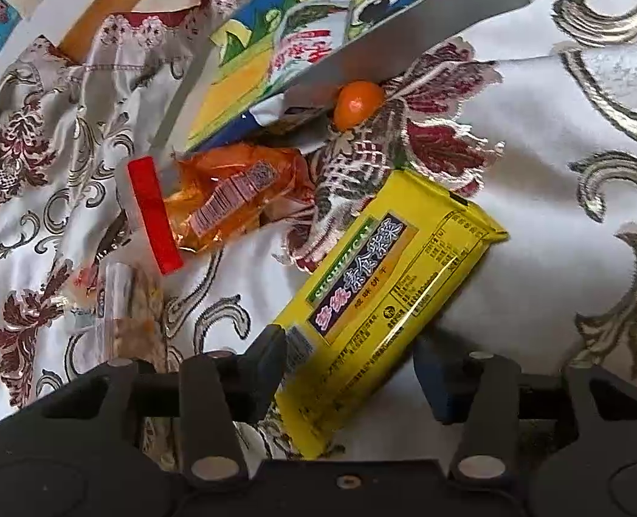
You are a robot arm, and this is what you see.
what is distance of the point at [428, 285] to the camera ~0.145 m
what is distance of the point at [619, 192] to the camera ~0.122 m
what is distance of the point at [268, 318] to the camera ~0.200 m
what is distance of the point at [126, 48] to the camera ~0.517 m
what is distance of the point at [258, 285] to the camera ~0.214 m
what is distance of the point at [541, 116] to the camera ~0.137 m
